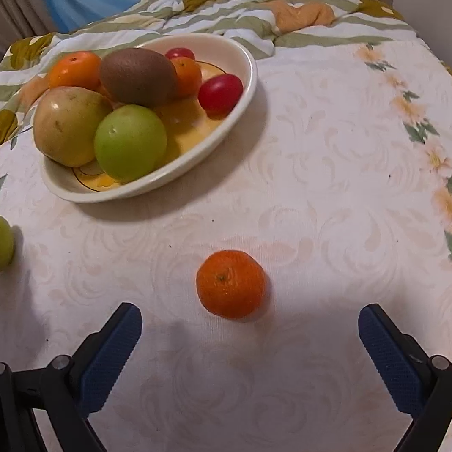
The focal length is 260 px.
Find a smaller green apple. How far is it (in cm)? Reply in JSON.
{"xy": [130, 143], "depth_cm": 14.3}
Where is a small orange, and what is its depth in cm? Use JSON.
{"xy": [231, 284], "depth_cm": 12.1}
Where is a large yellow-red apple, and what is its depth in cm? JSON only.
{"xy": [72, 127], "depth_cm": 13.9}
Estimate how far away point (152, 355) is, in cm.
13.9
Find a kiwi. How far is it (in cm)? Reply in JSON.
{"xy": [138, 76], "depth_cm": 13.6}
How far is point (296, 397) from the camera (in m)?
0.12
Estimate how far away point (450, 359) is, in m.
0.12
